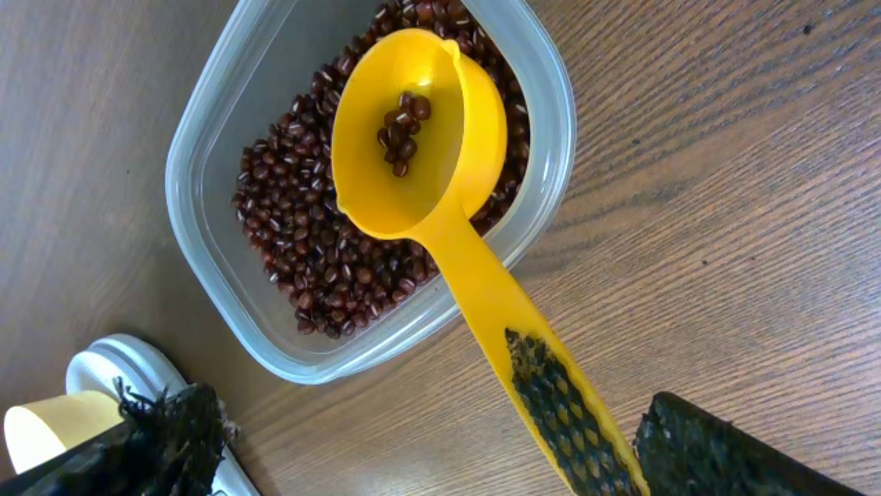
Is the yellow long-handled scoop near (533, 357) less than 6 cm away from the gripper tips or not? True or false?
true
